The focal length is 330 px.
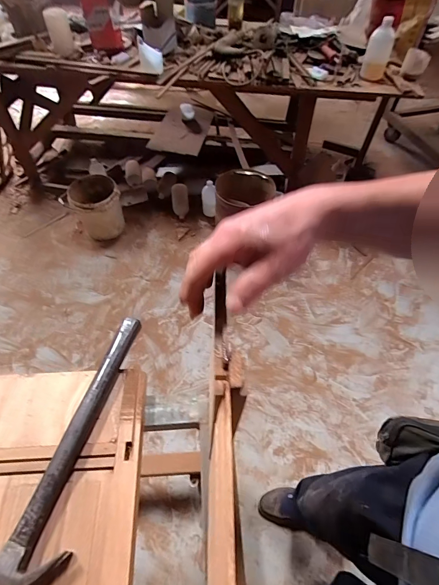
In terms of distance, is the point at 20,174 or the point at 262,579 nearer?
the point at 262,579

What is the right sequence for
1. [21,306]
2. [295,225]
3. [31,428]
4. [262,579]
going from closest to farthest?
[295,225] → [31,428] → [262,579] → [21,306]

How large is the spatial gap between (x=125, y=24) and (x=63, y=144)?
84.3 centimetres

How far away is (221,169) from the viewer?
206.0 cm

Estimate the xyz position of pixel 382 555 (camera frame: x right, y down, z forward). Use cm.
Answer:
(19.3, 31.1, 38.0)

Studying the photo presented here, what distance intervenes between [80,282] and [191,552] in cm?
121.7

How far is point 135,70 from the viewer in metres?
1.33

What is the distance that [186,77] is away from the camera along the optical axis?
1.37m

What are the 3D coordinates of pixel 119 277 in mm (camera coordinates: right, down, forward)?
(-503, -74, 1642)

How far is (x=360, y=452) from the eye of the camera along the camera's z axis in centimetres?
117.5

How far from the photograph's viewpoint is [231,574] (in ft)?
0.64

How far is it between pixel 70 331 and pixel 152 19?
54.03 inches

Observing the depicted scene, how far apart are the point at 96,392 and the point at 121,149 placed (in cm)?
196.6

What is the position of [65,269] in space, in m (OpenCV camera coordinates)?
(-0.780, -0.116, 1.651)

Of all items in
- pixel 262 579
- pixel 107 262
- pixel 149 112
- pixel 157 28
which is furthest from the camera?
pixel 149 112

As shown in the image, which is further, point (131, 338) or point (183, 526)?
point (183, 526)

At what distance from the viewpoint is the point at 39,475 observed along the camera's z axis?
487 mm

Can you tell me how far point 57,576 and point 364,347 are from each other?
1.34 metres

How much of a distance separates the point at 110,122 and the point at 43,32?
0.76 meters

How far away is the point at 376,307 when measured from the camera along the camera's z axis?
1.57m

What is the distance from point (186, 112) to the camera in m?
2.05

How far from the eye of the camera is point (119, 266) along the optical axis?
167.5cm

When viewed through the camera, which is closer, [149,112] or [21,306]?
[21,306]
